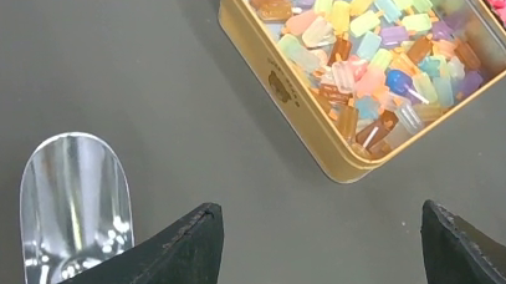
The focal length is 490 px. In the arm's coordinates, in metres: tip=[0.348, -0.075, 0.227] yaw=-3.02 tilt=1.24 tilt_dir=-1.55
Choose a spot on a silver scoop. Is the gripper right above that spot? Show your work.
Silver scoop: at (77, 226)
Spot straight below the gripper: (243, 279)
Gap right in the image ≈ -0.103 m
Gap up in the image ≈ 0.023 m
Image right, in the arm's axes = (cos(yaw), sin(yaw)) = (cos(-3.02), sin(-3.02)) = (-0.993, -0.121)
Image up, in the arm's axes = (-sin(yaw), cos(yaw)) = (0.121, -0.993)
Move = gap right · image right + gap up · image up = -0.103 · (-0.993, -0.121) + 0.023 · (0.121, -0.993) = (0.105, -0.010) m
Target = tip + move = (0.348, -0.075) + (0.105, -0.010) = (0.453, -0.085) m
Length of the move = √(0.105² + (-0.010)²) = 0.105 m
Lined up (within 0.02 m)? 0.105 ≥ 0.02, so no
